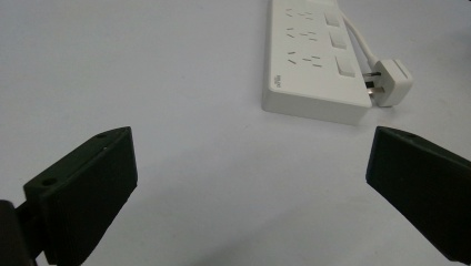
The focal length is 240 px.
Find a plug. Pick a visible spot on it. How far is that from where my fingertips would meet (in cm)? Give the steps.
Where the fingertips would meet: pixel (257, 137), depth ≈ 11.2 cm
Plug: pixel (394, 80), depth ≈ 20.3 cm
Ahead = object depth - fingertip depth = 20.3 - 11.2 = 9.1 cm
Right of the fingertips ≈ 12.5 cm
Down from the fingertips ≈ -4.7 cm
Straight-line distance = √(ahead² + right² + down²) = √(9.1² + 12.5² + (-4.7)²) = 16.2 cm
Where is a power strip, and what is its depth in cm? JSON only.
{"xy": [314, 88], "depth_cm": 20.0}
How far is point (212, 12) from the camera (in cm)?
30.6
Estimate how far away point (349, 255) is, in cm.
14.5
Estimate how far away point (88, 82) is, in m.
0.210
